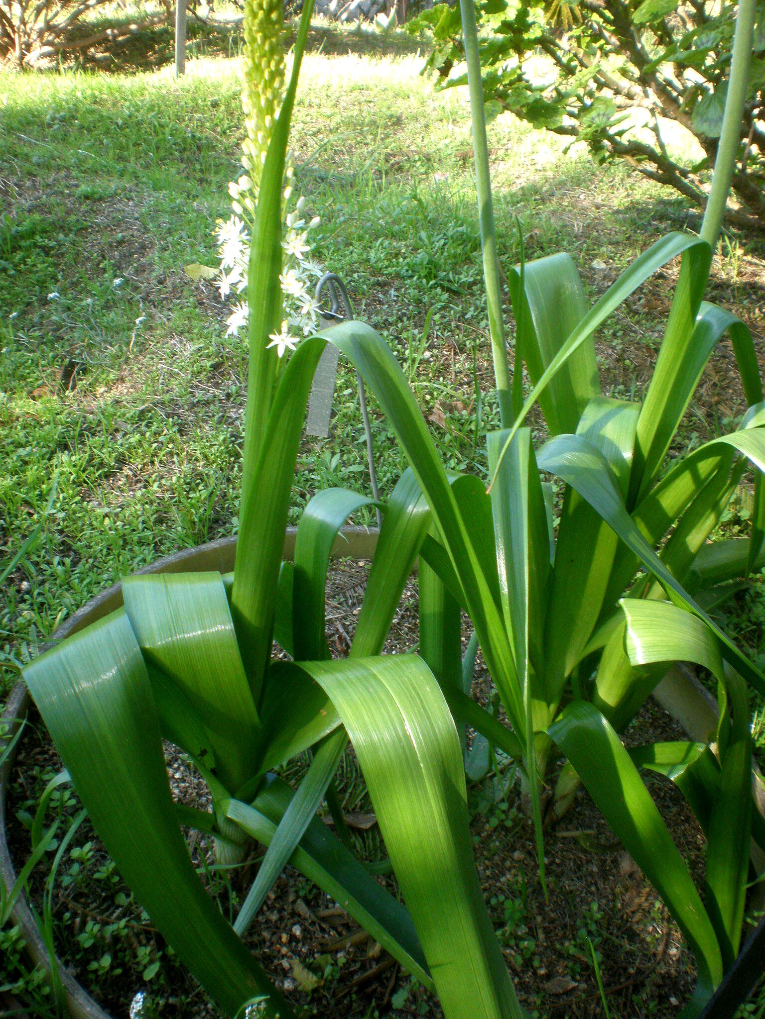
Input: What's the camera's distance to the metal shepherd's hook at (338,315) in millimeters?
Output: The camera is 841 mm from the metal shepherd's hook at (338,315).
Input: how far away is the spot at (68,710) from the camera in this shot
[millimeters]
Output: It's about 524 mm away.
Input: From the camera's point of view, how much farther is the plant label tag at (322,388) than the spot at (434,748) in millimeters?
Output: Just about 286 mm.
